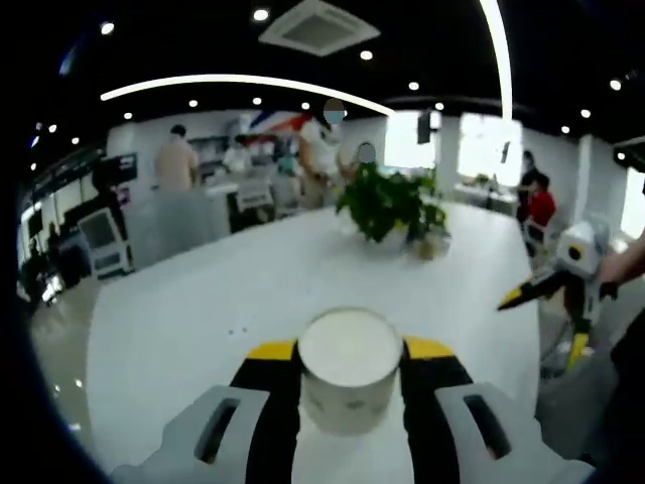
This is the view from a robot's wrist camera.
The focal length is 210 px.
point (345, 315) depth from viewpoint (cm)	11
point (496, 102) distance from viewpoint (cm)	262
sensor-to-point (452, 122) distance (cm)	393
